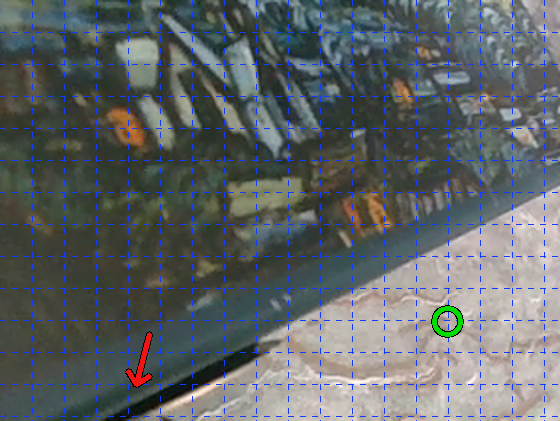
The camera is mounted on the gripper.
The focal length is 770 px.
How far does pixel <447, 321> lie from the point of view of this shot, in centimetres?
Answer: 20.5 cm.
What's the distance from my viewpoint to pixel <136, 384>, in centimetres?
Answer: 6.0 cm.
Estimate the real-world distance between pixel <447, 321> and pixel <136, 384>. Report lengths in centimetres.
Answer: 15.6 cm.
